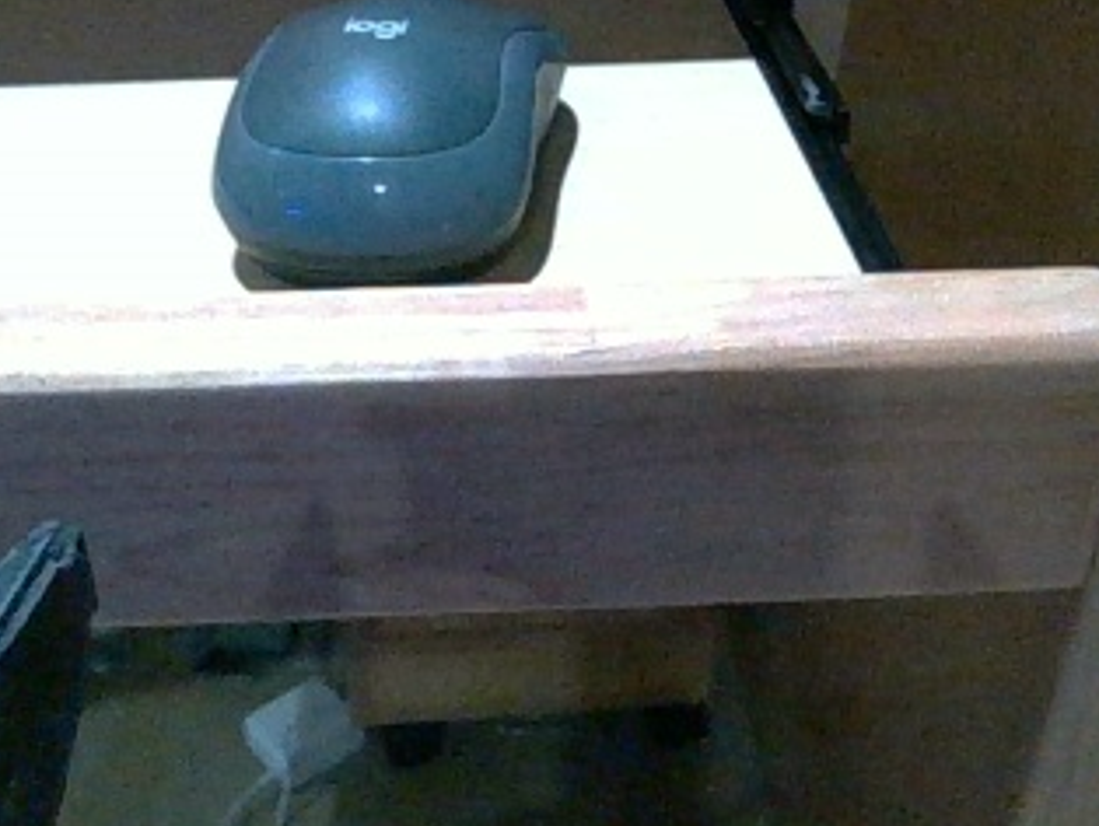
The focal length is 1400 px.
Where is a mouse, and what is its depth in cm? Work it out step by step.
Pixel: (386, 127)
Endpoints: (222, 129), (547, 129)
Span in the image = 547 - 222 = 325 px
Physical span ~ 5.7 cm
Distance from the camera = focal length * physical span / span in the image = 1400 * 5.7 / 325 = 24.6 cm
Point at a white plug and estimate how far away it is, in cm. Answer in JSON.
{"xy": [292, 754], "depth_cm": 113.2}
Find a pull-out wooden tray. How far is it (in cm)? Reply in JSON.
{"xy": [257, 358], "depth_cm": 19.6}
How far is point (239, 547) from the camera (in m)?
0.207
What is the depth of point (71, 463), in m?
0.199
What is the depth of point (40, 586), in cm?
9.2
